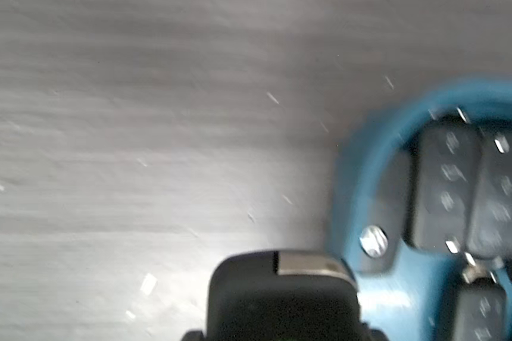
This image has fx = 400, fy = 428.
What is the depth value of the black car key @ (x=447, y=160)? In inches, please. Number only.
7.3
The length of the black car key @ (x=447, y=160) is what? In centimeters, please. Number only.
5.9
